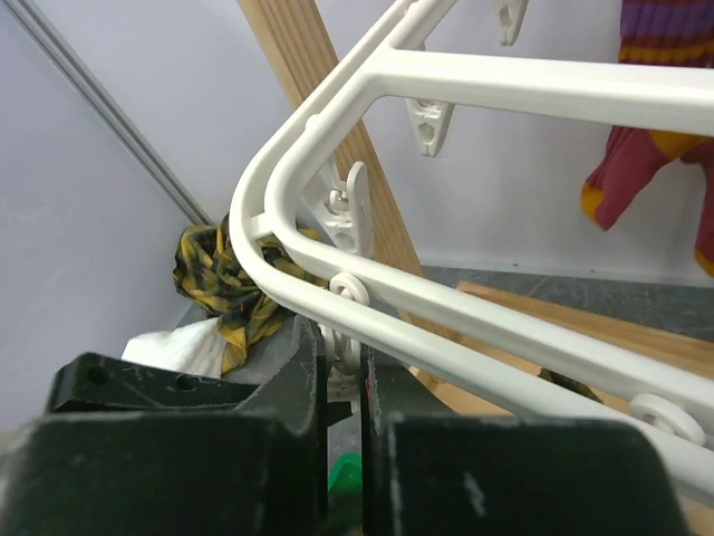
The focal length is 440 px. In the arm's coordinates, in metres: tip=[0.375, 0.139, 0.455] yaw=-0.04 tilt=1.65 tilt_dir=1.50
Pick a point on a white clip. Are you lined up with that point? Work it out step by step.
White clip: pixel (348, 348)
Where the gripper would land if it went straight down: (349, 329)
Gap right in the picture ≈ 0.008 m
Gap up in the picture ≈ -0.024 m
Picture right, in the arm's axes = (cos(yaw), sin(yaw)) = (cos(-0.04), sin(-0.04)) = (0.999, -0.040)
Picture up, in the arm's axes = (-sin(yaw), cos(yaw)) = (0.040, 0.999)
Move = gap right × picture right + gap up × picture up = 0.008 × (0.999, -0.040) + (-0.024) × (0.040, 0.999) = (0.007, -0.024) m
Target = tip + move = (0.375, 0.139) + (0.007, -0.024) = (0.382, 0.115) m
Length of the move = √(0.007² + (-0.024)²) = 0.025 m
Lined up (within 0.02 m)? 0.025 ≥ 0.02, so no
